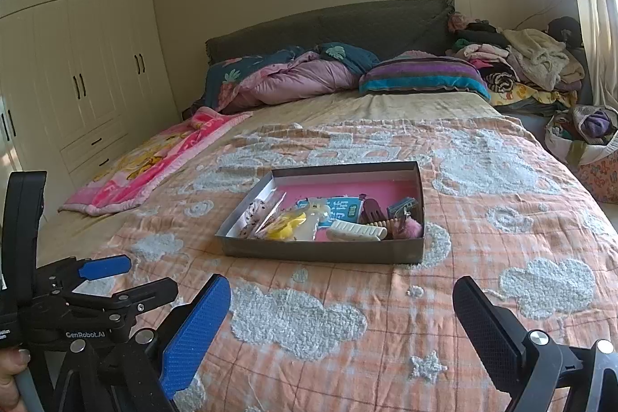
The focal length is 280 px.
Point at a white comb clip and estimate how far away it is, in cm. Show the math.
Location: (342, 230)
Edges: (327, 230), (387, 230)
Span in the image = 387 - 327 = 60 px
True span ≈ 7.7 cm
Depth = focal length × true span / span in the image = 280 × 7.7 / 60 = 35.9 cm
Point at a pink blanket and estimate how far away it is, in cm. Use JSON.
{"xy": [125, 185], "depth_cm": 77.5}
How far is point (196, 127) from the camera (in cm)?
125.2
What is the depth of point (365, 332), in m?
0.271
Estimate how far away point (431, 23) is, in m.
1.699
